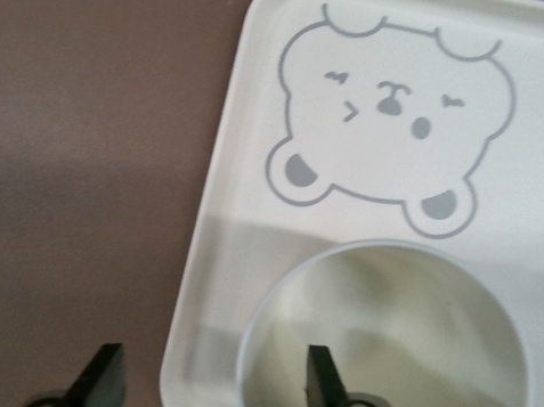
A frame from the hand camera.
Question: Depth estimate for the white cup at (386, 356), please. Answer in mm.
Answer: 194 millimeters

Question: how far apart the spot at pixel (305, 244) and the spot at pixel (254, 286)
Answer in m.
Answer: 0.030 meters

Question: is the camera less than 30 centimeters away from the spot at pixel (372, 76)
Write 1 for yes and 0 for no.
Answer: 1

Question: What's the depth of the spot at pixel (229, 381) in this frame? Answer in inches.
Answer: 7.8 inches

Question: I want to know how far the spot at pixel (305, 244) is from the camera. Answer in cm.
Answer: 20.0 centimeters

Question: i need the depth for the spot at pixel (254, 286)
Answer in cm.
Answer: 20.0 centimeters

